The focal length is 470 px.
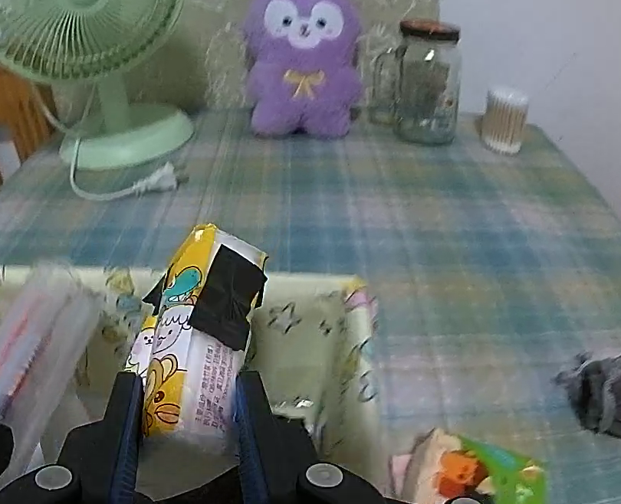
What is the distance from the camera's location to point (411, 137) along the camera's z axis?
0.551m

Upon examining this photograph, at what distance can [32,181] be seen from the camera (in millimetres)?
474

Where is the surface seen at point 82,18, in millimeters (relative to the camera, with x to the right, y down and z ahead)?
(-196, -220, 360)

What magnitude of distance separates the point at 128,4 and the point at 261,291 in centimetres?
37.7

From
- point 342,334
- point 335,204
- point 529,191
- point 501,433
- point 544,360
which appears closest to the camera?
point 342,334

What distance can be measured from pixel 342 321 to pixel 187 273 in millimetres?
79

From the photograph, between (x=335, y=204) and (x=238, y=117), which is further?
(x=238, y=117)

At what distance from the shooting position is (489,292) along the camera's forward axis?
1.133ft

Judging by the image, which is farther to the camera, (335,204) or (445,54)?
(445,54)

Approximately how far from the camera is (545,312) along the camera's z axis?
0.329 meters

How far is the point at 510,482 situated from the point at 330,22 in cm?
48.9

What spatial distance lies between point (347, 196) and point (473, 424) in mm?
254

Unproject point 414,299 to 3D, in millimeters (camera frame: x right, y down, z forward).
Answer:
(76, 33, 336)

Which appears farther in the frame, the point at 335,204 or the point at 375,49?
the point at 375,49

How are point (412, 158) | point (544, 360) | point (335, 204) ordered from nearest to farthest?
1. point (544, 360)
2. point (335, 204)
3. point (412, 158)

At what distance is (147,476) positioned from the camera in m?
0.114

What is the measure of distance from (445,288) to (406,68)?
28.7cm

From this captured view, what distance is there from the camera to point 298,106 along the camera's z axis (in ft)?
1.734

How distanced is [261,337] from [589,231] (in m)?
0.383

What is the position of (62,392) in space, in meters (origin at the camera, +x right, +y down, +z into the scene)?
(-0.082, 0.048, 0.139)

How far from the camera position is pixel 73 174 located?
474mm

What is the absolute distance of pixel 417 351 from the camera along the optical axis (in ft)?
0.973

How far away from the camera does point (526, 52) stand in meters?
0.595
